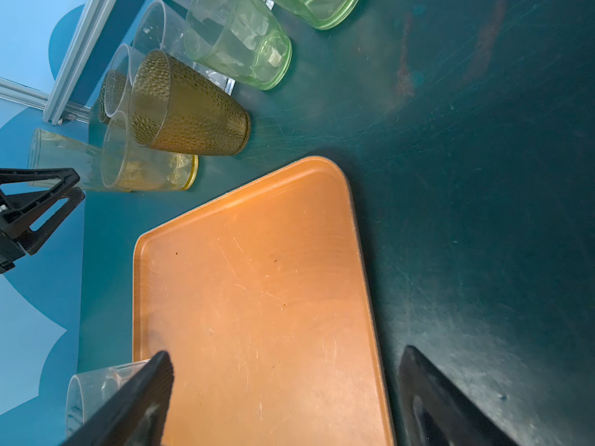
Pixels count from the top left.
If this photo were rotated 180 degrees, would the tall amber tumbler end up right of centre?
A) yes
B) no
A
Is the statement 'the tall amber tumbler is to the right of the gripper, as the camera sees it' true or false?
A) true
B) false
B
